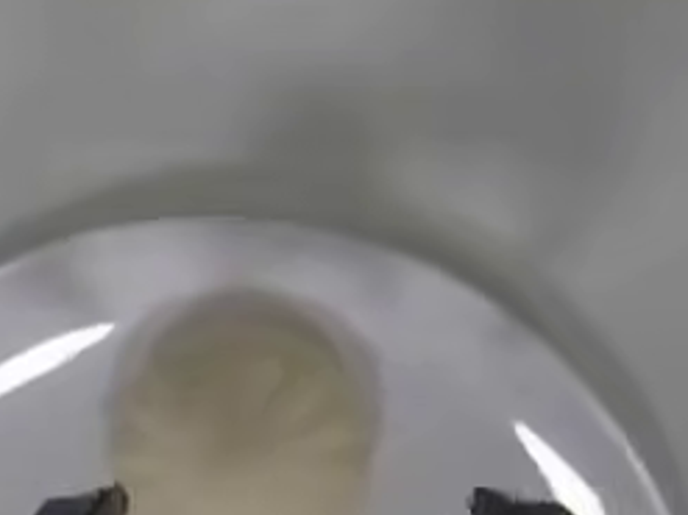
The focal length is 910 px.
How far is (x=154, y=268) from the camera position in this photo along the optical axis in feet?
0.94

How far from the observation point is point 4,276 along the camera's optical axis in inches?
10.92

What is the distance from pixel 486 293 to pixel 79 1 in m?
0.17

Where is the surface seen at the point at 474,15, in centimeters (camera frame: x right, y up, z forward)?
(4.6, 8.7, 33.6)

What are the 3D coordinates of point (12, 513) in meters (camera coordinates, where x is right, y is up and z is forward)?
(-0.108, -0.084, 0.285)

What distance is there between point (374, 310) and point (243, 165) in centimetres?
6.9

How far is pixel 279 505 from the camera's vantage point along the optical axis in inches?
11.84

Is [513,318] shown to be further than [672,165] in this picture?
No

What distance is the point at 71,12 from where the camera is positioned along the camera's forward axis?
315 millimetres

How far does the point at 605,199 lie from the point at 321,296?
0.11 metres

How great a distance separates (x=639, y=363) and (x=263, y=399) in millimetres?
134

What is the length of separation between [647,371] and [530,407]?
5.1 centimetres

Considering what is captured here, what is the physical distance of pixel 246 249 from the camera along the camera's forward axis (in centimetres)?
29.1

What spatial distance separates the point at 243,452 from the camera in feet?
0.98

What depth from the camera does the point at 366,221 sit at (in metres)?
0.32

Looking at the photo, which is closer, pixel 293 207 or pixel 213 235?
pixel 213 235

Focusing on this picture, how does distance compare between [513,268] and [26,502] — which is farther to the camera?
[513,268]

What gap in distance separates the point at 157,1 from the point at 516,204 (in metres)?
0.15

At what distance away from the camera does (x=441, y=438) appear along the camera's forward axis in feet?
1.01

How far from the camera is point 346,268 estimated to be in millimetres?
296

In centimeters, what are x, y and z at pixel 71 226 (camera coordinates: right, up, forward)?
(-9.4, 1.0, 30.6)
